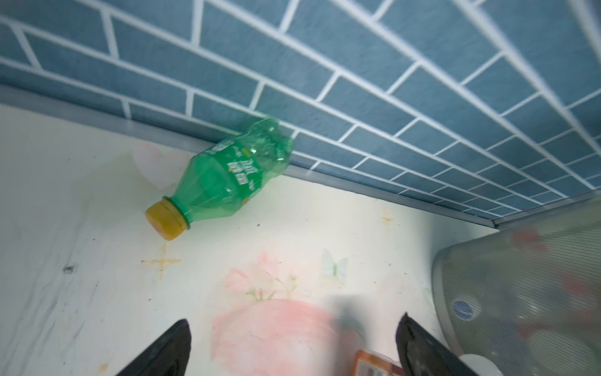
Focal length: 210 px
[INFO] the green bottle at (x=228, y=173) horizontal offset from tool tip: 5.5 cm left
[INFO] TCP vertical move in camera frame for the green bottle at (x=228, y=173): up
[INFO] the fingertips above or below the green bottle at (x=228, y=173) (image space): below
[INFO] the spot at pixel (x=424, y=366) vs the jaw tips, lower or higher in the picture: lower
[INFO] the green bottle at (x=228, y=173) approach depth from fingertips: 11.9 cm
